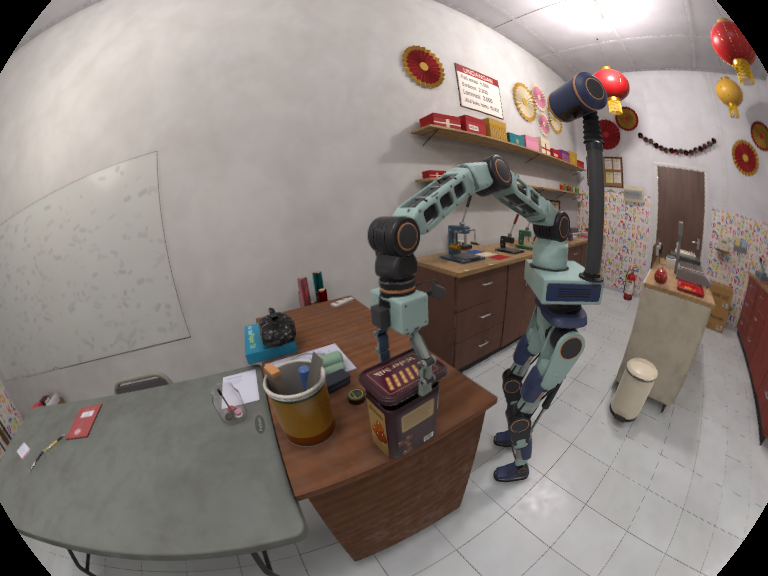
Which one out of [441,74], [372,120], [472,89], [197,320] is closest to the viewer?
[197,320]

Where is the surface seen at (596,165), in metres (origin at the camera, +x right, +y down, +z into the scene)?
(0.610, -0.351, 0.530)

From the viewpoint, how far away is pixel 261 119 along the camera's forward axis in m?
1.283

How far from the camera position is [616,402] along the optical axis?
1154mm

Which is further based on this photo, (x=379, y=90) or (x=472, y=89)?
(x=472, y=89)

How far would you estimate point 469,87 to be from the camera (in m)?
1.904

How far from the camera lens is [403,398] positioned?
1.475 ft

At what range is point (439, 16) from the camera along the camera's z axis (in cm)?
155.6

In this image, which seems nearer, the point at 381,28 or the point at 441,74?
the point at 381,28

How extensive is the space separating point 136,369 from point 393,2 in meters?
3.545

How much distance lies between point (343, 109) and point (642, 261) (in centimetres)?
431.7

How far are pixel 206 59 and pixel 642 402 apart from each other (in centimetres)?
352.4

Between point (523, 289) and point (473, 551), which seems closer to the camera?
point (473, 551)

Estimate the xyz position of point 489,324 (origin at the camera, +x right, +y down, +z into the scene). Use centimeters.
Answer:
(80.4, 27.8, 190.0)

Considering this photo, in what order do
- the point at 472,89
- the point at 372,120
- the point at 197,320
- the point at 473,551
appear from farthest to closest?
1. the point at 472,89
2. the point at 372,120
3. the point at 197,320
4. the point at 473,551

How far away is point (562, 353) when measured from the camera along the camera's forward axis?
2.369 ft

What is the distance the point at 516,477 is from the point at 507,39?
4245 mm

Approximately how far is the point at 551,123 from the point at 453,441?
155.15 inches

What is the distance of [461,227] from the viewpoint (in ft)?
5.974

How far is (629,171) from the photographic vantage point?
2.413m

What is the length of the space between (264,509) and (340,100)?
2061mm

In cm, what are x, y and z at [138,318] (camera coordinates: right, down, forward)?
(-156.9, 19.5, 117.1)

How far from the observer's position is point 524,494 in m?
0.892
